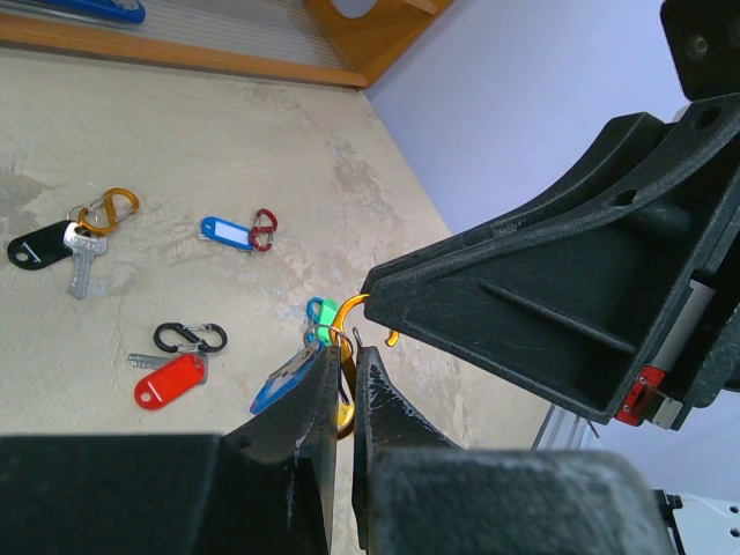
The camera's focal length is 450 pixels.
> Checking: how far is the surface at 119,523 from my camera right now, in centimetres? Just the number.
2.9
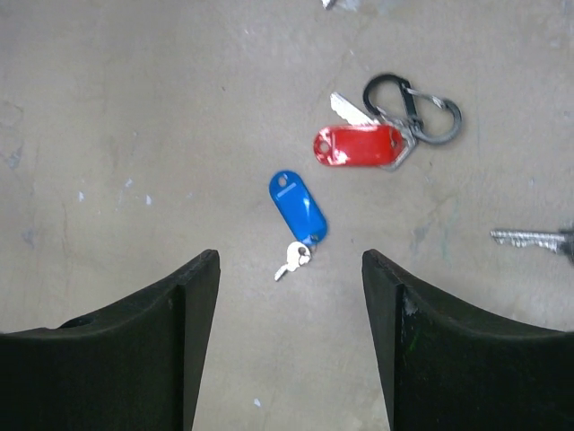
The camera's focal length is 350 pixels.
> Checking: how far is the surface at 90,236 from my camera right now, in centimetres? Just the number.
28.7
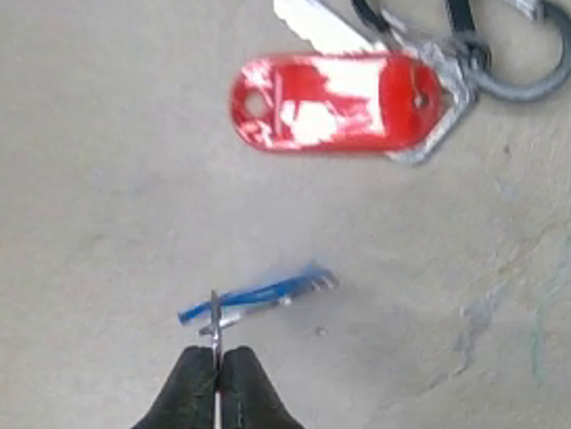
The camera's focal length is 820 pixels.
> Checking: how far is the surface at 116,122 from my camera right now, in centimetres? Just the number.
21.0
